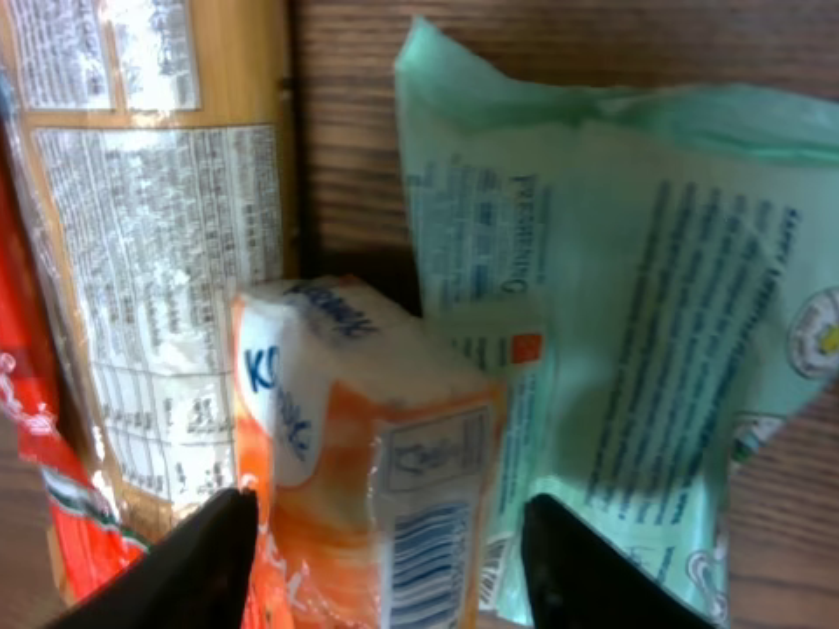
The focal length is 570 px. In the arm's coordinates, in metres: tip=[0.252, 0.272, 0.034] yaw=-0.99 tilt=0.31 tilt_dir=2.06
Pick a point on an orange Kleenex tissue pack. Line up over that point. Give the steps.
Orange Kleenex tissue pack: pixel (369, 413)
Where the gripper would land: (388, 520)
Error right in the picture ≈ 0.000 m
Error up in the picture ≈ 0.026 m
Picture right, in the arm's axes = (cos(yaw), sin(yaw)) = (cos(-0.99), sin(-0.99)) = (0.549, -0.836)
Picture up, in the arm's axes = (-sin(yaw), cos(yaw)) = (0.836, 0.549)
Move = error right × picture right + error up × picture up = 0.000 × (0.549, -0.836) + 0.026 × (0.836, 0.549) = (0.022, 0.014) m
New position = tip + move = (0.252, 0.272) + (0.022, 0.014) = (0.274, 0.286) m
Distance to move = √(0.022² + 0.014²) = 0.026 m
Lined up already (within 0.02 m)? 0.026 ≥ 0.02, so no
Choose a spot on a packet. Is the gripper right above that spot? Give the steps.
Packet: pixel (700, 229)
Where the gripper would land: (388, 520)
Error right in the picture ≈ 0.041 m
Error up in the picture ≈ 0.048 m
Picture right, in the arm's axes = (cos(yaw), sin(yaw)) = (cos(-0.99), sin(-0.99)) = (0.549, -0.836)
Picture up, in the arm's axes = (-sin(yaw), cos(yaw)) = (0.836, 0.549)
Move = error right × picture right + error up × picture up = 0.041 × (0.549, -0.836) + 0.048 × (0.836, 0.549) = (0.063, -0.008) m
New position = tip + move = (0.252, 0.272) + (0.063, -0.008) = (0.315, 0.264) m
Distance to move = √(0.063² + (-0.008)²) = 0.064 m
Lined up (within 0.02 m)? 0.064 ≥ 0.02, so no
